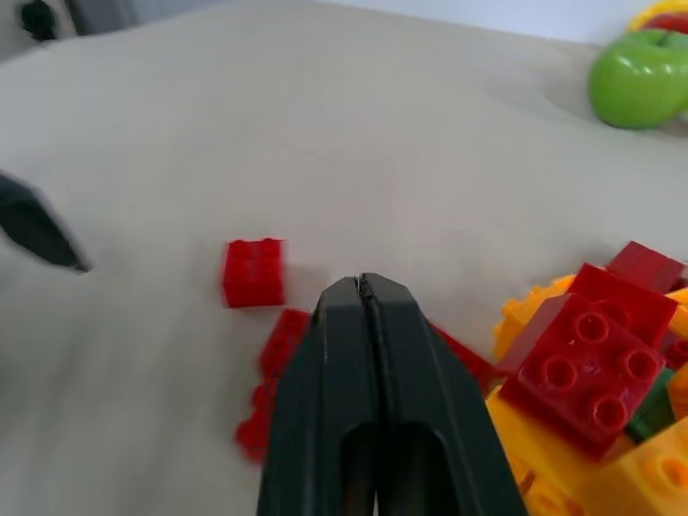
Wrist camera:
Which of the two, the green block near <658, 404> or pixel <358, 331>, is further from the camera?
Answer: The more distant is the green block near <658, 404>.
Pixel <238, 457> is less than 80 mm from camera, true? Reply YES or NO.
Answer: NO
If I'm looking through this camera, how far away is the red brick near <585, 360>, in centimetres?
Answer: Around 10.7 cm.
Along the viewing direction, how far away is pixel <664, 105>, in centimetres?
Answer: Estimated at 31.5 cm.
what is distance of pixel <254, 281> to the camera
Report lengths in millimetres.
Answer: That's 182 mm.
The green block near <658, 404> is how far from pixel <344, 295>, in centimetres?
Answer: The distance is about 10.5 cm.
